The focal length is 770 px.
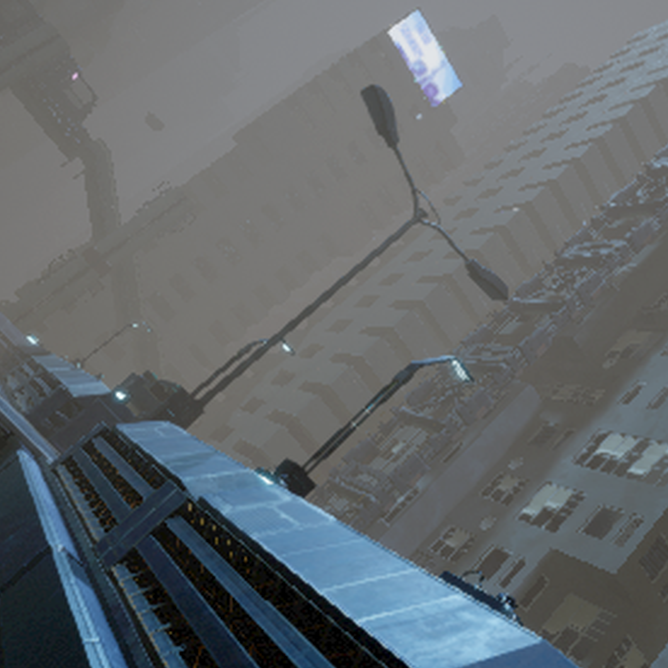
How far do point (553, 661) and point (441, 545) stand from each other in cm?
2576

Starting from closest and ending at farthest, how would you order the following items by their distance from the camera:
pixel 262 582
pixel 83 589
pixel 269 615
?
1. pixel 269 615
2. pixel 262 582
3. pixel 83 589

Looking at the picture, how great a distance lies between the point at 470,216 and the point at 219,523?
60.5 meters

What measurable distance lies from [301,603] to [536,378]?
31.0 metres

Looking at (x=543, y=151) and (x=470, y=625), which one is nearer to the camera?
(x=470, y=625)

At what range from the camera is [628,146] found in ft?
200

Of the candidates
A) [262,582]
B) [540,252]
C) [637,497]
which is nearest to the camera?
[262,582]

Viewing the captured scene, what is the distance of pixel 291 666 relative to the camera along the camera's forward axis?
18.4 feet

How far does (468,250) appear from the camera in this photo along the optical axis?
186 feet

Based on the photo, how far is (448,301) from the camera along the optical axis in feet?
179

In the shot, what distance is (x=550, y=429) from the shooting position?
103ft

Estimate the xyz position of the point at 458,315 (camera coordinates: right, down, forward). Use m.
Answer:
(9.26, -1.18, 54.90)

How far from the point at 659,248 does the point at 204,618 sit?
3342 cm

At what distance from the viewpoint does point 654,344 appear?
3132cm

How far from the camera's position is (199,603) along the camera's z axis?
6737mm

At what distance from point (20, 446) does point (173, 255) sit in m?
63.8

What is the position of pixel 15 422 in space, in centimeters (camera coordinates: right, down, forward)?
(-631, 185, 1656)

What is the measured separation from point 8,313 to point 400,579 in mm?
57680

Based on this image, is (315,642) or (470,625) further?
(315,642)

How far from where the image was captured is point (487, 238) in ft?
184

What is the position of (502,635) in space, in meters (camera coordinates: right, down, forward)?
(1.13, 1.99, 4.92)

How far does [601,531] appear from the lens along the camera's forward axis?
2458 cm

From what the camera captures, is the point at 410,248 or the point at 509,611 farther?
the point at 410,248
